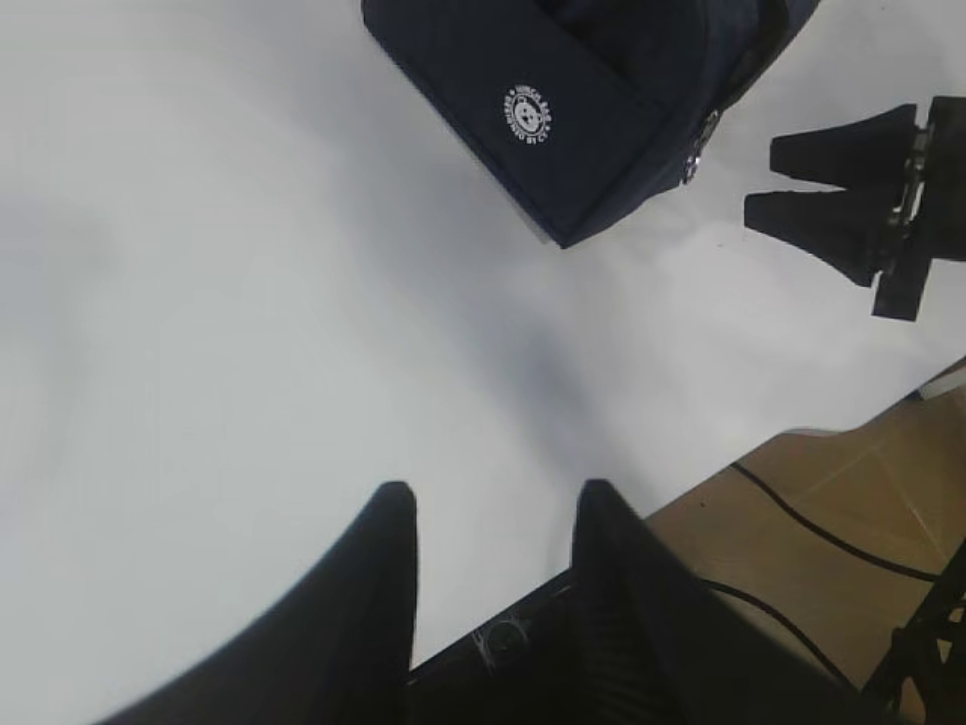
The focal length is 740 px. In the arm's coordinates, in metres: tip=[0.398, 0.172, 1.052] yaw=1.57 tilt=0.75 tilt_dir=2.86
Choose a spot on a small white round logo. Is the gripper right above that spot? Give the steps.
Small white round logo: at (524, 106)
Spot straight below the gripper: (343, 586)
Gap right in the image ≈ 0.082 m
Gap up in the image ≈ 0.271 m
Image right, in the arm's axes = (cos(yaw), sin(yaw)) = (cos(1.57), sin(1.57)) = (0.001, 1.000)
Image up, in the arm's axes = (-sin(yaw), cos(yaw)) = (-1.000, 0.001)
Move = gap right × image right + gap up × image up = 0.082 × (0.001, 1.000) + 0.271 × (-1.000, 0.001) = (-0.271, 0.082) m
New position = tip + move = (0.398, 0.172) + (-0.271, 0.082) = (0.127, 0.254) m
Length of the move = √((-0.271)² + 0.082²) = 0.283 m
Lined up (within 0.02 m)? 0.283 ≥ 0.02, so no
